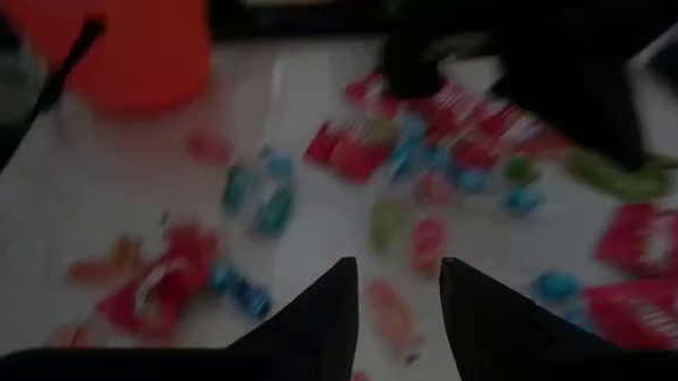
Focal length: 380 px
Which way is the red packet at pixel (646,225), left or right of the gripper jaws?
Right
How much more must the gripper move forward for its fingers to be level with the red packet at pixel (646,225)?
19.0cm
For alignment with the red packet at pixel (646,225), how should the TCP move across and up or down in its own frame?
22.2cm to the right, 6.6cm down
